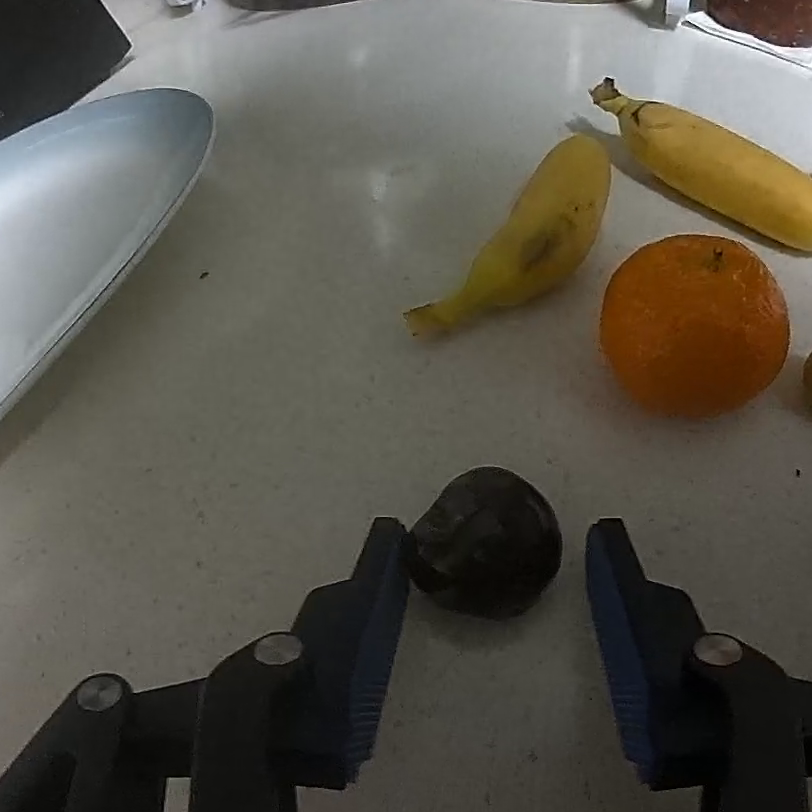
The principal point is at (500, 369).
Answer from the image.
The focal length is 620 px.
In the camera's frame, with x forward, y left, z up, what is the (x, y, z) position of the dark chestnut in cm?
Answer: 10.6, 0.2, -3.1
